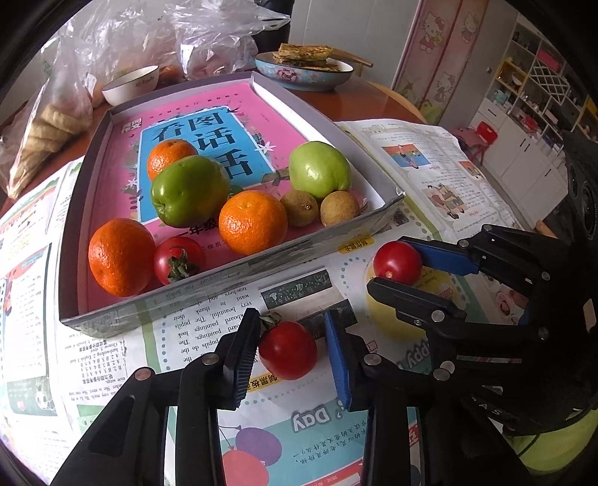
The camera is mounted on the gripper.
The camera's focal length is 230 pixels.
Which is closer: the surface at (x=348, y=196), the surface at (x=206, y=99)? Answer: the surface at (x=348, y=196)
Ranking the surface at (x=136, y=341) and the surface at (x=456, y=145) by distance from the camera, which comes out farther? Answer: the surface at (x=456, y=145)
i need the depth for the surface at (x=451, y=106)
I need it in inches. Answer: 59.0 inches
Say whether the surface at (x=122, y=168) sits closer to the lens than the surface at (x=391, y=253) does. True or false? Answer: false
